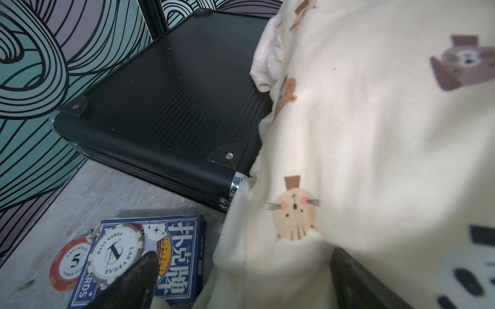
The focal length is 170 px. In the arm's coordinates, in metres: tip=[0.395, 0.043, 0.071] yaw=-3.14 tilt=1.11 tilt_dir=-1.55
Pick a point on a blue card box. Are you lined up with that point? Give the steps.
Blue card box: at (182, 246)
Where the gripper would land if lowered straight down: (245, 256)
Gap right in the image ≈ -0.054 m
Gap up in the image ≈ 0.013 m
Image right, in the arm's axes = (cos(yaw), sin(yaw)) = (cos(-3.14), sin(-3.14)) = (-1.000, -0.002)
Image up, in the arm's axes = (-sin(yaw), cos(yaw)) = (0.002, -1.000)
Move = gap right * image right + gap up * image up = -0.054 * (-1.000, -0.002) + 0.013 * (0.002, -1.000) = (0.054, -0.013) m
New position = tip + move = (0.395, 0.043) + (0.054, -0.013) = (0.449, 0.030) m
Length of the move = sqrt(0.054^2 + (-0.013)^2) = 0.056 m
Lined up (within 0.02 m)? 0.056 >= 0.02, so no
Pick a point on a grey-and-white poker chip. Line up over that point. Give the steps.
Grey-and-white poker chip: at (114, 254)
Where the gripper would land if lowered straight down: (245, 256)
Gap right in the image ≈ -0.107 m
Gap up in the image ≈ 0.007 m
Image right, in the arm's axes = (cos(yaw), sin(yaw)) = (cos(-3.14), sin(-3.14)) = (-1.000, -0.002)
Image up, in the arm's axes = (-sin(yaw), cos(yaw)) = (0.002, -1.000)
Move = gap right * image right + gap up * image up = -0.107 * (-1.000, -0.002) + 0.007 * (0.002, -1.000) = (0.107, -0.007) m
New position = tip + move = (0.395, 0.043) + (0.107, -0.007) = (0.502, 0.036) m
Length of the move = sqrt(0.107^2 + (-0.007)^2) = 0.107 m
Lined up already (within 0.02 m)? 0.107 >= 0.02, so no
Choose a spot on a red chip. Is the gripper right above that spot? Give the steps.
Red chip: at (67, 263)
Where the gripper would land if lowered straight down: (245, 256)
Gap right in the image ≈ -0.160 m
Gap up in the image ≈ 0.004 m
Image right, in the arm's axes = (cos(yaw), sin(yaw)) = (cos(-3.14), sin(-3.14)) = (-1.000, -0.002)
Image up, in the arm's axes = (-sin(yaw), cos(yaw)) = (0.002, -1.000)
Move = gap right * image right + gap up * image up = -0.160 * (-1.000, -0.002) + 0.004 * (0.002, -1.000) = (0.160, -0.004) m
New position = tip + move = (0.395, 0.043) + (0.160, -0.004) = (0.555, 0.039) m
Length of the move = sqrt(0.160^2 + (-0.004)^2) = 0.160 m
Lined up (within 0.02 m)? 0.160 >= 0.02, so no
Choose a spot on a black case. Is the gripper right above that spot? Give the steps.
Black case: at (171, 107)
Where the gripper would land if lowered straight down: (245, 256)
Gap right in the image ≈ -0.073 m
Gap up in the image ≈ 0.124 m
Image right, in the arm's axes = (cos(yaw), sin(yaw)) = (cos(-3.14), sin(-3.14)) = (-1.000, -0.002)
Image up, in the arm's axes = (-sin(yaw), cos(yaw)) = (0.002, -1.000)
Move = gap right * image right + gap up * image up = -0.073 * (-1.000, -0.002) + 0.124 * (0.002, -1.000) = (0.073, -0.124) m
New position = tip + move = (0.395, 0.043) + (0.073, -0.124) = (0.468, -0.081) m
Length of the move = sqrt(0.073^2 + (-0.124)^2) = 0.144 m
Lined up (within 0.02 m)? 0.144 >= 0.02, so no
